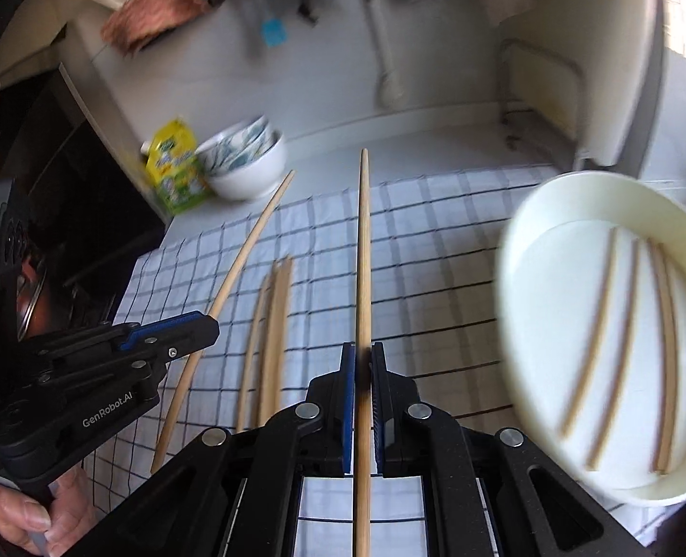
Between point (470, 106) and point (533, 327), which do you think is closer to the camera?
point (533, 327)

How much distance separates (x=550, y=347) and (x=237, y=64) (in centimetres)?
54.7

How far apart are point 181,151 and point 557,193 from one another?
0.581 metres

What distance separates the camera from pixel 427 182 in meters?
0.321

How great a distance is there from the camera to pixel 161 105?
39.3 centimetres

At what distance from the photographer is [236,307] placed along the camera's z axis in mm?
328

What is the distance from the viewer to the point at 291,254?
0.351m

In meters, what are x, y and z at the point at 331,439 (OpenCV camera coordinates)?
(-0.004, 0.043, 0.071)

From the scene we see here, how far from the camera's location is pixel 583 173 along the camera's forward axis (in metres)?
0.195

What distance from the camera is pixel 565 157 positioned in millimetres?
288

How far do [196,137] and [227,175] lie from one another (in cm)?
17.4

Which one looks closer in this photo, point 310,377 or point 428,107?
point 310,377

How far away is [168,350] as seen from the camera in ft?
0.417

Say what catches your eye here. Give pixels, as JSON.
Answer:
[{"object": "dark appliance", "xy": [72, 189]}, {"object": "cream oval tray", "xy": [517, 256]}]

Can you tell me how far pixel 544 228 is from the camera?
0.233 metres

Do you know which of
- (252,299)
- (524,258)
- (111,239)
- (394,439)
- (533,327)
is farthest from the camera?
(111,239)

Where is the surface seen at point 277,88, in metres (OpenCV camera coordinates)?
(-0.112, -0.311, 0.403)

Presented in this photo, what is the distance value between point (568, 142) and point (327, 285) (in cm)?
40.4
